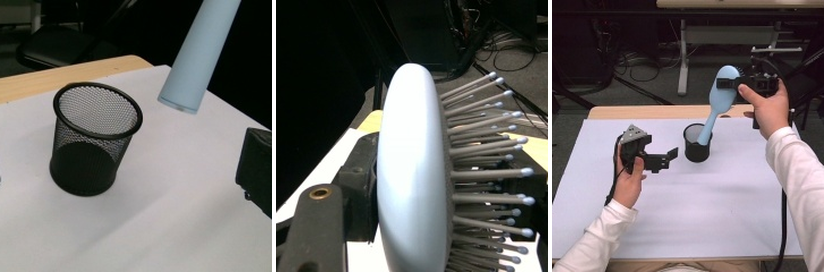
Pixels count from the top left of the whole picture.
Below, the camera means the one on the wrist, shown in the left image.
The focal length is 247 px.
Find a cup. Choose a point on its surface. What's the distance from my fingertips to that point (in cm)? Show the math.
Where the fingertips would meet: pixel (123, 140), depth ≈ 11.2 cm
Cup: pixel (94, 138), depth ≈ 21.6 cm
Forward = object depth - fingertip depth = 21.6 - 11.2 = 10.4 cm
Right of the fingertips ≈ -1.6 cm
Down from the fingertips ≈ 0.0 cm
Total distance = √(forward² + right² + down²) = √(10.4² + (-1.6)² + 0.0²) = 10.5 cm
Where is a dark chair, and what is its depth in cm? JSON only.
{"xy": [55, 48], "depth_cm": 104.1}
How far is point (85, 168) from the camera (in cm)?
25.3
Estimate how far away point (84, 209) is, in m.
0.270
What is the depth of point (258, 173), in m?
0.081
